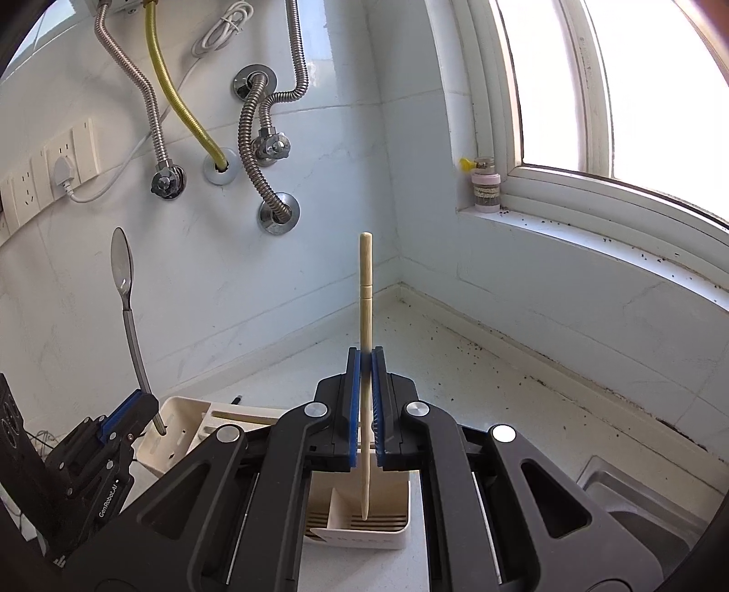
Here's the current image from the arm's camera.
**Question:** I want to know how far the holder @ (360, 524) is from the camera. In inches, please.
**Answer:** 8.0

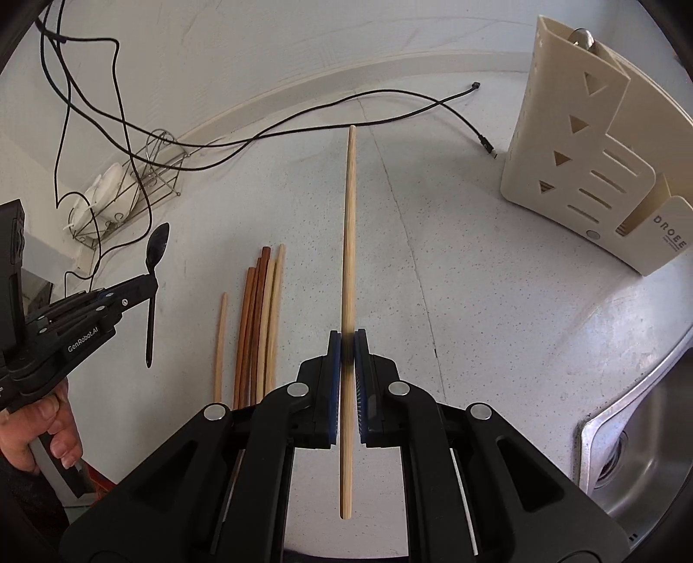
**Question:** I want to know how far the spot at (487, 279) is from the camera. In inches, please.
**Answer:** 7.8

